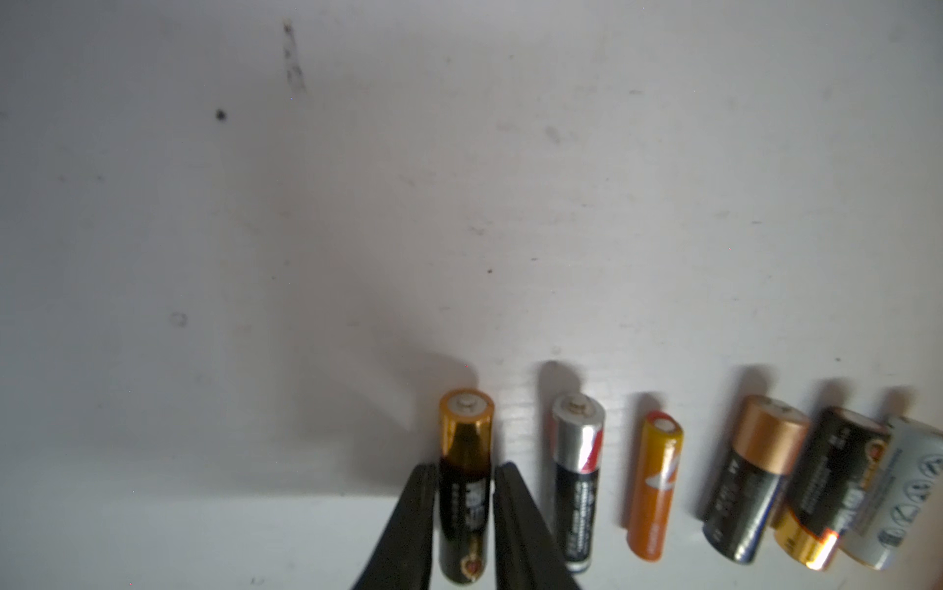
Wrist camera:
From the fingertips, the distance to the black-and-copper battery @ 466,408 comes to 2.6 cm.
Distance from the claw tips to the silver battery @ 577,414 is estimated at 3.6 cm.
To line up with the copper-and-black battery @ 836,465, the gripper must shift right.
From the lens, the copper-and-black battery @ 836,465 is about 10.2 cm away.
